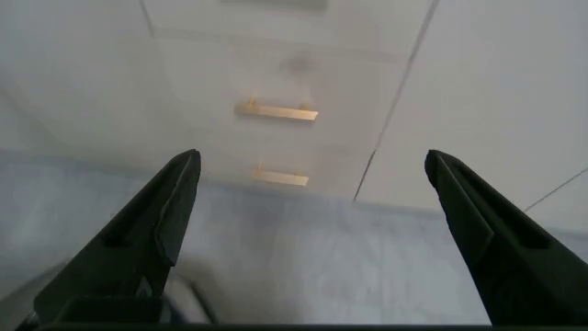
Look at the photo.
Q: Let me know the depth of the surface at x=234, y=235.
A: 783mm
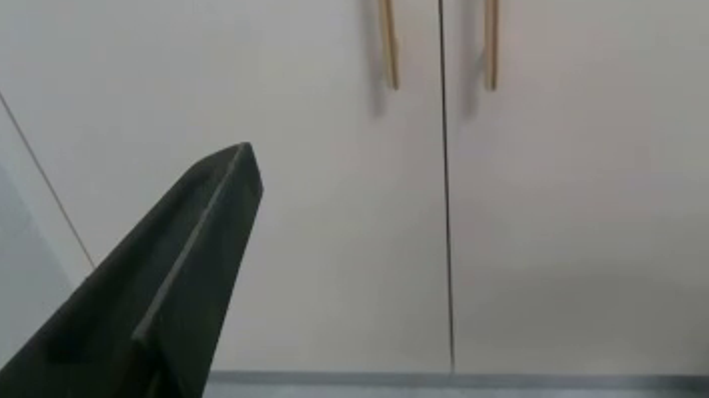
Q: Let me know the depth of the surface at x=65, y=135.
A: 593mm
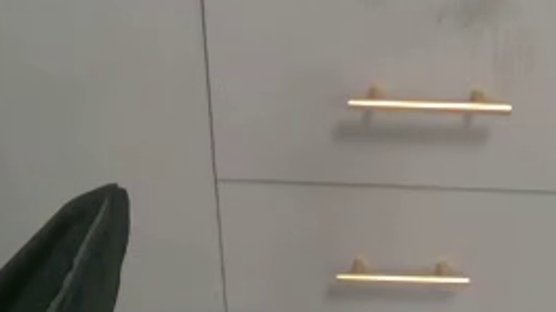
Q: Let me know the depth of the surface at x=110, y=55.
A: 610mm
